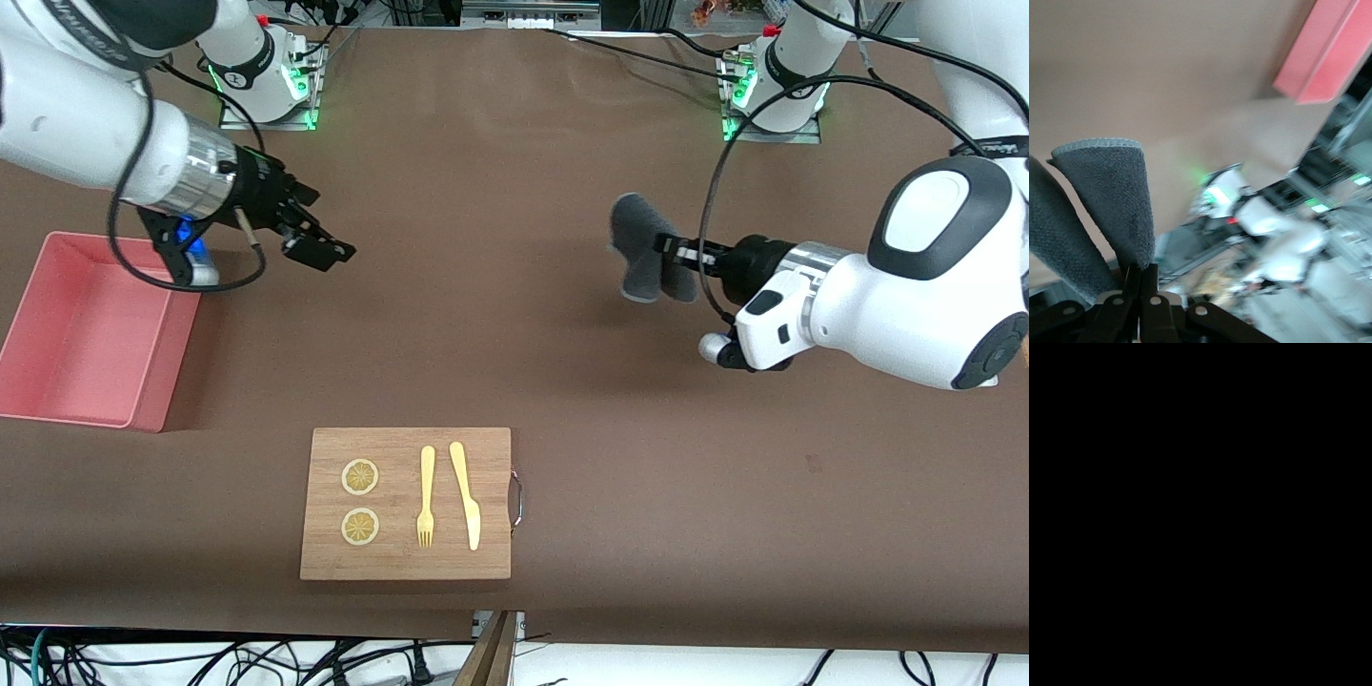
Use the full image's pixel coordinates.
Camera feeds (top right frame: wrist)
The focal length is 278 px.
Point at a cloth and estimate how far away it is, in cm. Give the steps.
Position in the image: (1108, 193)
Edge pixels: (1085, 140), (1154, 240)
Size in pixels = sqrt((1154 - 1085)^2 + (240 - 140)^2) = 121 px
Physical size ≈ 6.9 cm
Distance = focal length * physical size / size in pixels = 278 * 6.9 / 121 = 15.9 cm
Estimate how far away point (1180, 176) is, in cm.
89.2
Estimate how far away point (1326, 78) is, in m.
0.916
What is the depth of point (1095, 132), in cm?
58.7
